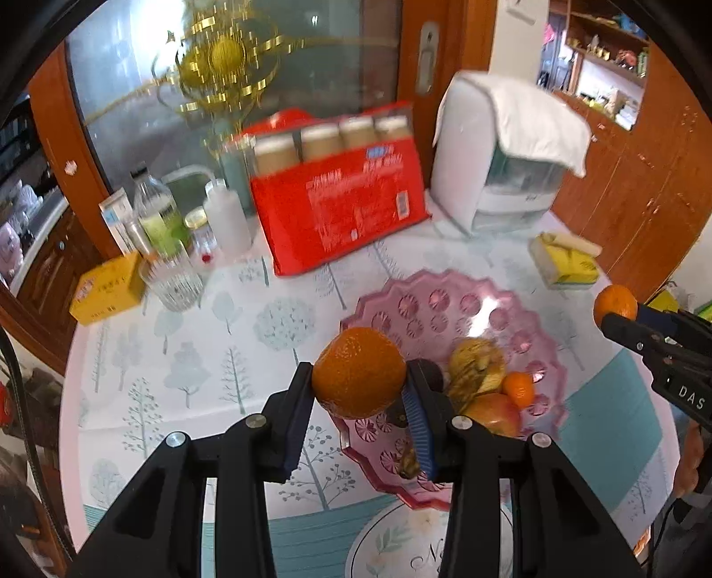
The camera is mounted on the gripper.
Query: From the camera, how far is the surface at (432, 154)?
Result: 50.2 centimeters
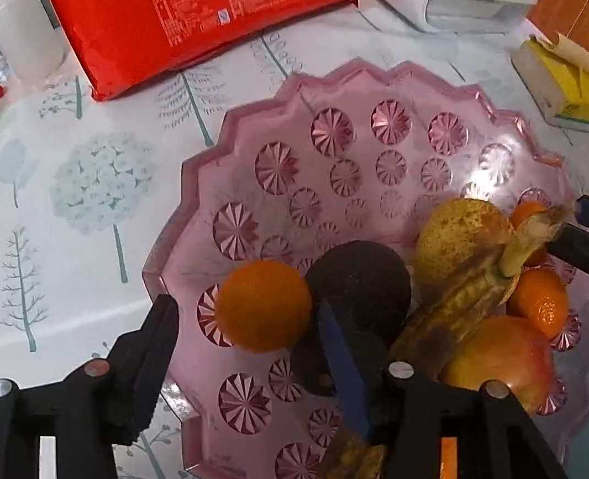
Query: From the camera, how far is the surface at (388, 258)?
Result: 16.2 centimeters
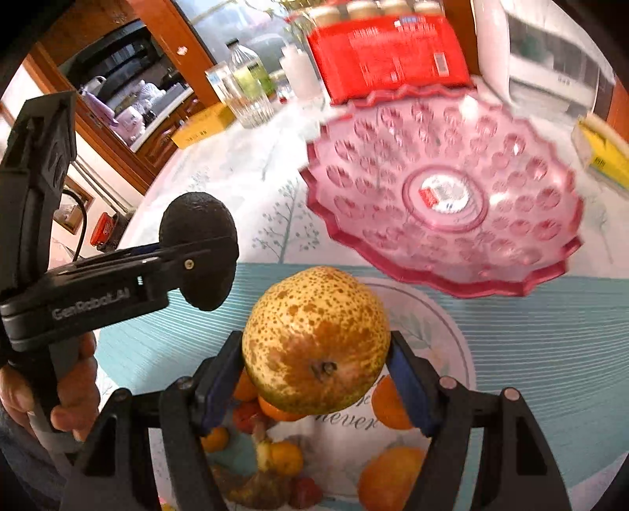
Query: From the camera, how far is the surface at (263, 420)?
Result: 17.1 centimeters
